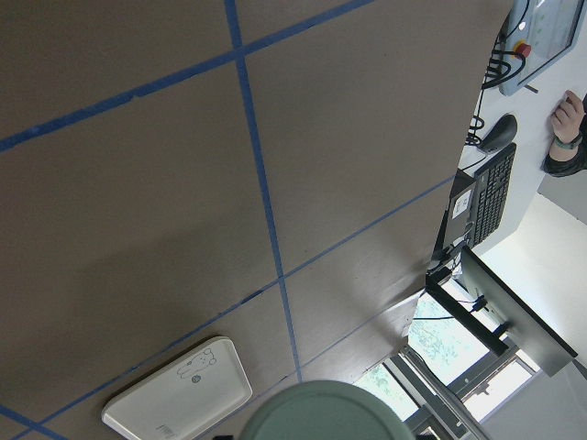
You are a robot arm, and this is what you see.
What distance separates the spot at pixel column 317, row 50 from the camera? 0.445 meters
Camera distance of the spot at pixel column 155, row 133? 0.400 meters
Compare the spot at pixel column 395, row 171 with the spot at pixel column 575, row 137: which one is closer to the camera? the spot at pixel column 395, row 171
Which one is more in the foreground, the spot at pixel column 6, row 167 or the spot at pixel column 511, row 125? the spot at pixel column 6, row 167
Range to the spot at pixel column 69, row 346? 0.518 meters
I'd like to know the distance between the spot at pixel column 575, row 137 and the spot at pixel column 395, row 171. 0.844 meters
